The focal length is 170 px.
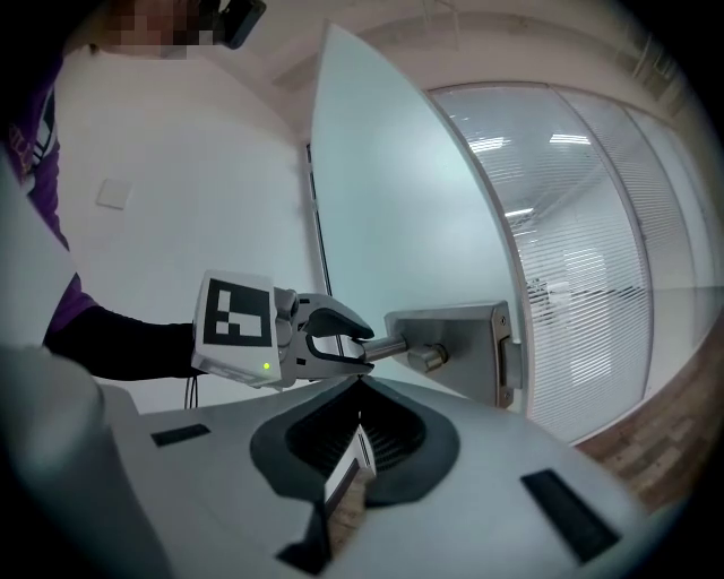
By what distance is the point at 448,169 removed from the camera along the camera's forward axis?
2.300 ft

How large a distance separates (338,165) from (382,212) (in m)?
0.474

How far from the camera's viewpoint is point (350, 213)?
0.896 metres

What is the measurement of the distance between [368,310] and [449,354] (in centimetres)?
72.9

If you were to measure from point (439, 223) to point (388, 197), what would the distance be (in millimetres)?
292

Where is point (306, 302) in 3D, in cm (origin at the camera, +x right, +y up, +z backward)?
(-7.0, -1.6, -20.5)

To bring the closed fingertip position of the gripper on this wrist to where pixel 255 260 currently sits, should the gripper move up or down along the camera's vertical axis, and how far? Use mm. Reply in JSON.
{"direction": "up", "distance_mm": 167}

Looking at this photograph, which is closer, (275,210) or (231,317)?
(231,317)

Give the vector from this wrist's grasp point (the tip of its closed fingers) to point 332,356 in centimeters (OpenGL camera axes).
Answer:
(-2.7, -2.3, -7.8)

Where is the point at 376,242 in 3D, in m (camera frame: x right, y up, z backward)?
(0.069, 0.236, -0.838)

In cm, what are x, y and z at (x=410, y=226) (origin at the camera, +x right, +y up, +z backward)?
(22.9, 30.2, -77.6)

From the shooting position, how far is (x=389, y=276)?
813 millimetres

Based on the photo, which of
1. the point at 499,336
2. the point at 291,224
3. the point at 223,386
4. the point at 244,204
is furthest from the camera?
the point at 291,224

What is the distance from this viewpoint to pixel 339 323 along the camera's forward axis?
0.226m

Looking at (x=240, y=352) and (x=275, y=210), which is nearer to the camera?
(x=240, y=352)

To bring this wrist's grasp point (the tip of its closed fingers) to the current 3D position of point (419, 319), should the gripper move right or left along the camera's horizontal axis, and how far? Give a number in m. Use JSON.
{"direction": "right", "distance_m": 0.067}

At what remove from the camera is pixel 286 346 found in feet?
0.518

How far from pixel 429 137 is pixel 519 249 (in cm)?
77.2

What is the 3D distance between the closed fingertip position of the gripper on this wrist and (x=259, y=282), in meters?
0.112

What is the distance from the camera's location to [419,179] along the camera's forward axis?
0.762 meters

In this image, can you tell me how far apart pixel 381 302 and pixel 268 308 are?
717mm

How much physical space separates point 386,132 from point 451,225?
0.719 m

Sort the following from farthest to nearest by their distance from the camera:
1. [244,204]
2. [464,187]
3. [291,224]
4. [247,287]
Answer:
[291,224], [464,187], [244,204], [247,287]

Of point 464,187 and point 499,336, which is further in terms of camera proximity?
point 464,187

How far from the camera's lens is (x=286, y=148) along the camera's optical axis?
0.880m

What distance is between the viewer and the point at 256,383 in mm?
130

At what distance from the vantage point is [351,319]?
226 mm
